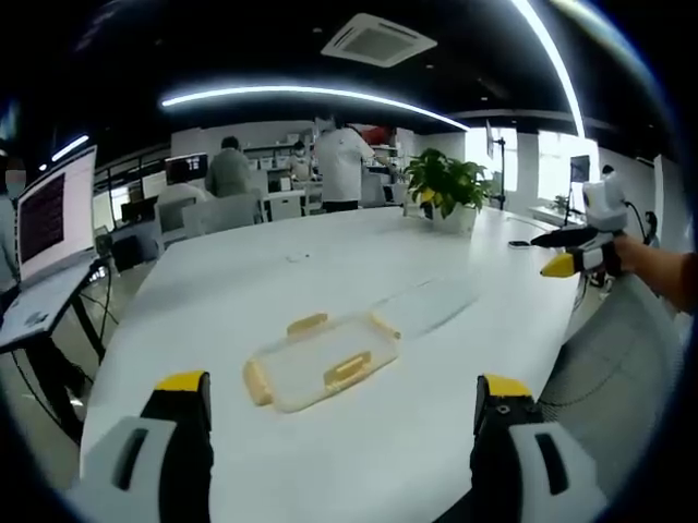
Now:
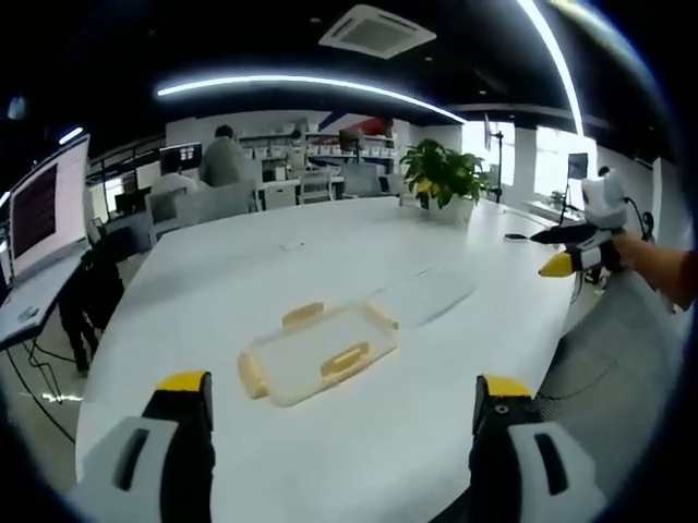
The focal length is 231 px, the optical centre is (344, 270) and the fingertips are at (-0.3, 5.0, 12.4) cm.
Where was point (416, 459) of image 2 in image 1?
[417, 465]
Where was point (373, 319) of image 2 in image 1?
[376, 329]
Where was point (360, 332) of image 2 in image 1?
[363, 342]
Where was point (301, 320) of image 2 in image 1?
[305, 330]
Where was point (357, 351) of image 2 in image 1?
[359, 360]
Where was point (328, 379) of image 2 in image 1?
[331, 388]
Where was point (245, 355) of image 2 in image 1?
[251, 364]
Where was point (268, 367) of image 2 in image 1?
[273, 375]
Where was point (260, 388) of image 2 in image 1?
[264, 395]
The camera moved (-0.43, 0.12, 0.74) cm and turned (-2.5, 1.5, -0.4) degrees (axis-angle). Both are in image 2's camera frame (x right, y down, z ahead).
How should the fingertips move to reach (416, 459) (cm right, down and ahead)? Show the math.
In image 1: (417, 465)
Lens distortion: too large to triangulate
Depth ≈ 14.1 cm
Right of the camera ≈ 6.2 cm
Down from the camera ≈ 16.3 cm
Offset = (right, down, depth) - fingertips = (6.2, 16.3, 14.1) - (-0.3, 5.0, 12.4) = (6.5, 11.3, 1.7) cm
Between the fingers? no
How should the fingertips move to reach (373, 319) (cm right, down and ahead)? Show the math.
In image 1: (376, 329)
Lens distortion: small
Corrected for the turn = (376, 329) rotated by (2.5, -1.5, 0.4) degrees = (369, 318)
Shift in x = 369 - 373 = -4 px, too small to triangulate
Depth ≈ 32.4 cm
Right of the camera ≈ 4.2 cm
Down from the camera ≈ 7.1 cm
Offset = (right, down, depth) - fingertips = (4.2, 7.1, 32.4) - (-0.3, 5.0, 12.4) = (4.5, 2.1, 20.0) cm
Between the fingers? no
